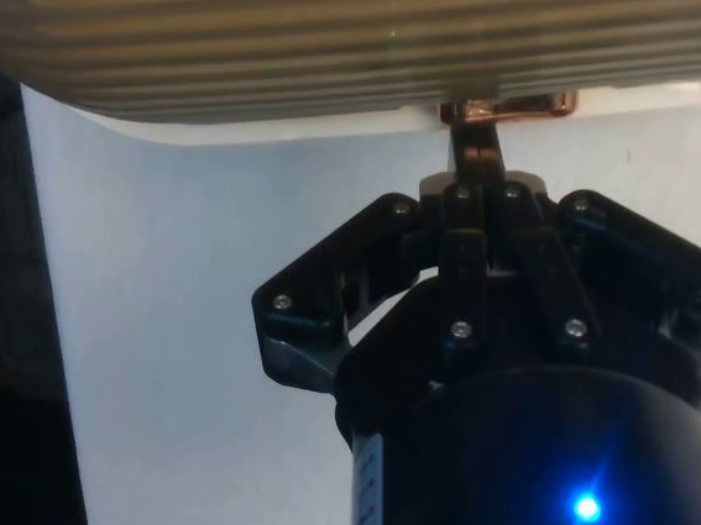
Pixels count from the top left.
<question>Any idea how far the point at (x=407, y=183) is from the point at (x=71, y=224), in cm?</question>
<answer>Close to 20.6 cm.</answer>
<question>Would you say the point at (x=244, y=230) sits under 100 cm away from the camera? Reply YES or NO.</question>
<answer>YES</answer>
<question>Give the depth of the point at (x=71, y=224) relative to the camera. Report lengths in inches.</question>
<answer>The camera is 18.1 in from the point at (x=71, y=224).</answer>
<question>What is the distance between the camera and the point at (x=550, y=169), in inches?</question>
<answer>Approximately 15.8 in.</answer>
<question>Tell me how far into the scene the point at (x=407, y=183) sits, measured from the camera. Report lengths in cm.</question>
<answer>Approximately 41.5 cm.</answer>
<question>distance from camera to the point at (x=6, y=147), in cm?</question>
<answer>About 133.6 cm from the camera.</answer>
